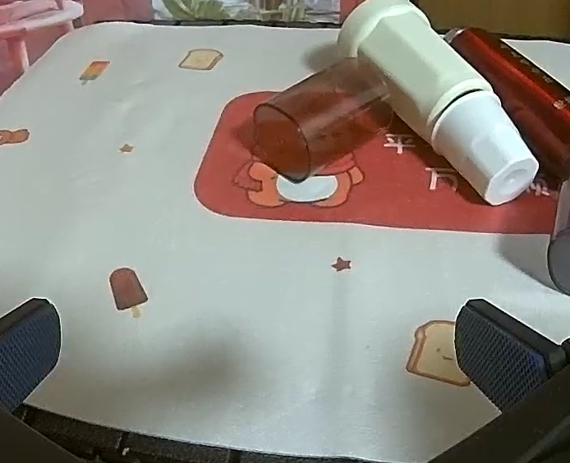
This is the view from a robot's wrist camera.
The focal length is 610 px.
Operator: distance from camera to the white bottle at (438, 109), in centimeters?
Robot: 45.2 cm
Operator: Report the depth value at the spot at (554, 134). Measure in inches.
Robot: 17.1 in
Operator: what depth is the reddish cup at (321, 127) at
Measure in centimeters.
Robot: 43.7 cm
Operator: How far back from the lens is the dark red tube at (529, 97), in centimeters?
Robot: 46.1 cm
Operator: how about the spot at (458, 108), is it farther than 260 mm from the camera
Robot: Yes
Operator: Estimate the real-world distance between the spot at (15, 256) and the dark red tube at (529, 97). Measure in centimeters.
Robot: 41.5 cm
